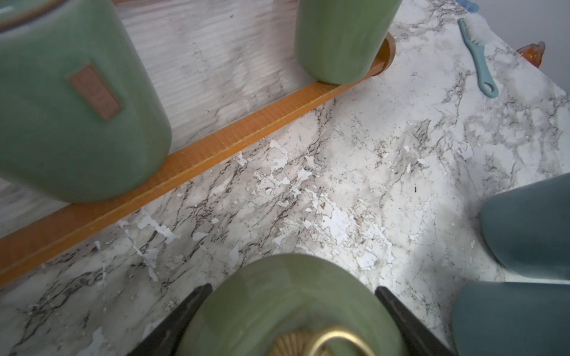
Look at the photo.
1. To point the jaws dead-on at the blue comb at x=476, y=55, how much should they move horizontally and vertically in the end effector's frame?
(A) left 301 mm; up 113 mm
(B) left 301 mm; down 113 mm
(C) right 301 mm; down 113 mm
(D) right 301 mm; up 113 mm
D
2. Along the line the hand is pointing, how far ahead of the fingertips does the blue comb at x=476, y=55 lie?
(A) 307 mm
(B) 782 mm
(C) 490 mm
A
